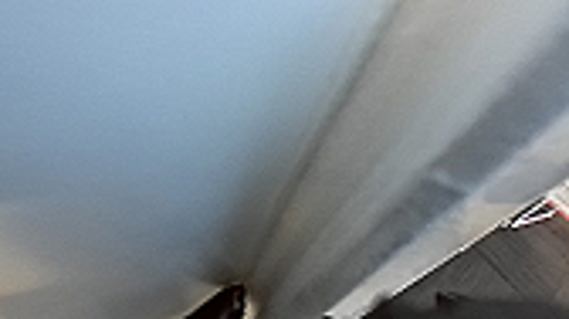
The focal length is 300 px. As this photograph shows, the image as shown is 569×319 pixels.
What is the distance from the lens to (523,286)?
1514mm
